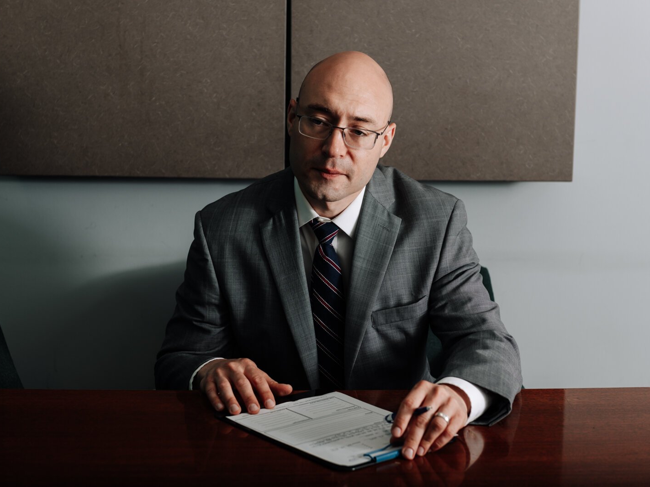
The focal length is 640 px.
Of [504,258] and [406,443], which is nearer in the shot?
[406,443]

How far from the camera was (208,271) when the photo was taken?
1.62 metres

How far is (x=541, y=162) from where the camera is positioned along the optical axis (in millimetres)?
2132

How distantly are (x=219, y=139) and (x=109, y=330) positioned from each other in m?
0.80

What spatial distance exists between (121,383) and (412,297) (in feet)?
4.05

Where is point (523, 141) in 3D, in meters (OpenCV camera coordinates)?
(0.66, -0.34, 2.12)

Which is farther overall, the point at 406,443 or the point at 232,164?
the point at 232,164

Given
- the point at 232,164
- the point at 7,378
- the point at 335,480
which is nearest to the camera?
the point at 335,480

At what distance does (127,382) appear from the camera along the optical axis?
2295 millimetres

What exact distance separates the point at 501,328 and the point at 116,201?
1378 millimetres

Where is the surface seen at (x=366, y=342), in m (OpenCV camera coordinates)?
(0.10, 0.24, 1.57)

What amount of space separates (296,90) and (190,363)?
3.28 ft

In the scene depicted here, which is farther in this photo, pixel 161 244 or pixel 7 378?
pixel 161 244

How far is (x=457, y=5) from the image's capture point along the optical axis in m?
2.05

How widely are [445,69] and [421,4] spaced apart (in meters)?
0.22

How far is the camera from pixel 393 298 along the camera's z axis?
159 cm

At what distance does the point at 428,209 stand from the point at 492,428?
0.69m

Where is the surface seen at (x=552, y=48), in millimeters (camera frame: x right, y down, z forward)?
(738, -636, 2077)

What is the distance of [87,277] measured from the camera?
7.36ft

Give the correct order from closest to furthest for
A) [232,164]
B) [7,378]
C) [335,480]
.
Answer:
[335,480] → [7,378] → [232,164]

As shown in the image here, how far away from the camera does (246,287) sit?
1.62 m

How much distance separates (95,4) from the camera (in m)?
2.00

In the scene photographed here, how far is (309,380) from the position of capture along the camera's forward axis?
61.0 inches
